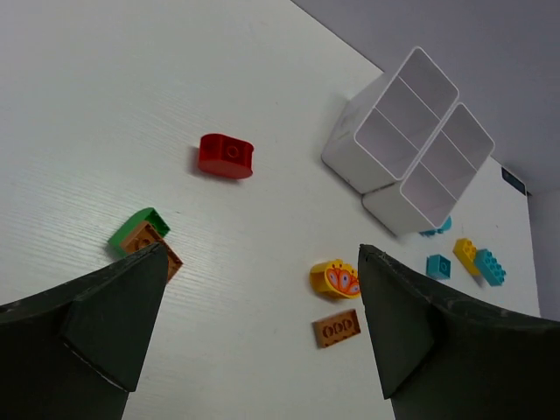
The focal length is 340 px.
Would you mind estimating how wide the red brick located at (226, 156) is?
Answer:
5.9 centimeters
